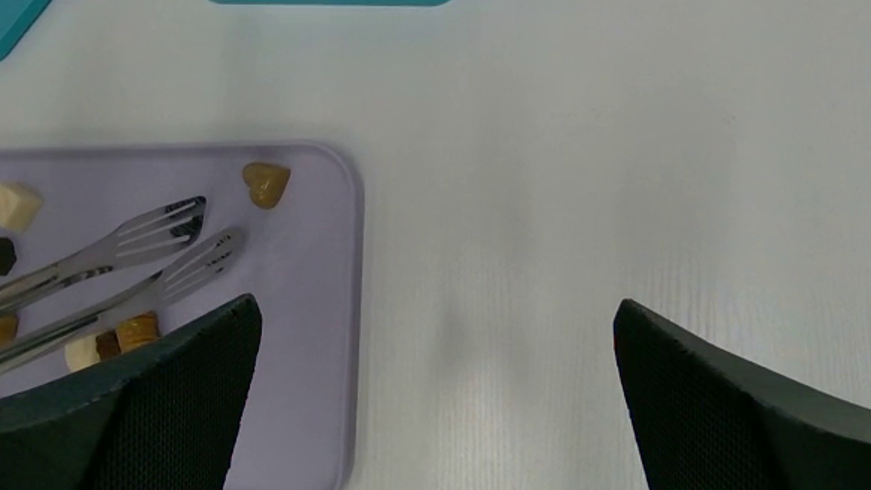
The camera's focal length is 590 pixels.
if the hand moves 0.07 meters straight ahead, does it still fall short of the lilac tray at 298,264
Yes

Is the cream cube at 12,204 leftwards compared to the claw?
Yes

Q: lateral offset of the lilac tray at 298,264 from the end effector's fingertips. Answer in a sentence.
Measured left/right from the fingertips, the lilac tray at 298,264 sits 0.085 meters to the left.

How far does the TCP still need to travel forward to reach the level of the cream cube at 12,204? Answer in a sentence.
Moving straight along its axis, the tool tip reaches the level of the cream cube at 12,204 after 0.173 meters.

